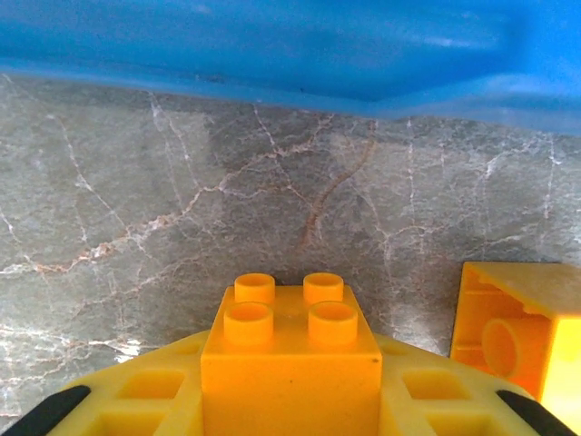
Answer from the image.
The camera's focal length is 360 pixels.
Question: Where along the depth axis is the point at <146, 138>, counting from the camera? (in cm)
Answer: roughly 8.3 cm

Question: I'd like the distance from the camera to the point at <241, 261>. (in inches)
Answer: roughly 3.6 in

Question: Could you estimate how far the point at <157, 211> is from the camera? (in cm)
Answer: roughly 8.7 cm

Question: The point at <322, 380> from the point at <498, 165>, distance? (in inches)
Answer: roughly 2.7 in

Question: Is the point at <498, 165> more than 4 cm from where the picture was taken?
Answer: yes

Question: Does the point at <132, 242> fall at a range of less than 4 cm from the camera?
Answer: no

